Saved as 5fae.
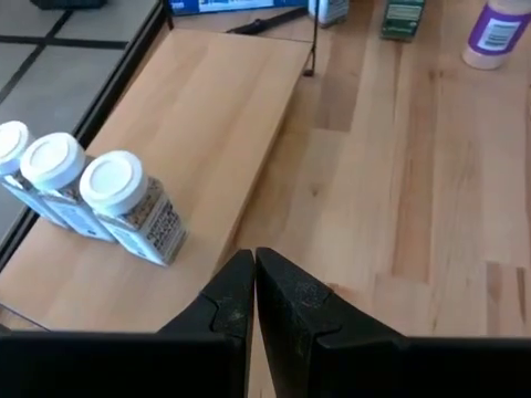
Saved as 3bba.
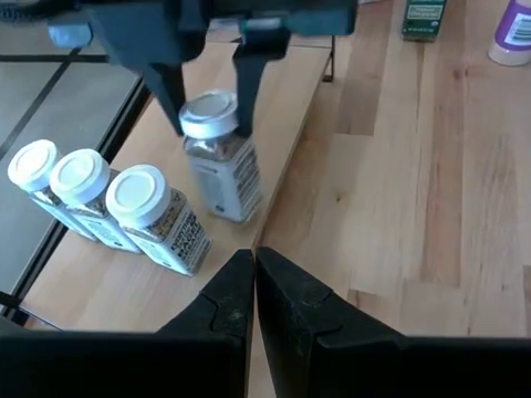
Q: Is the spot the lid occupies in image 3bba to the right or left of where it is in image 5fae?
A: right
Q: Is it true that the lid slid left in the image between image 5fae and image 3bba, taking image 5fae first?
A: no
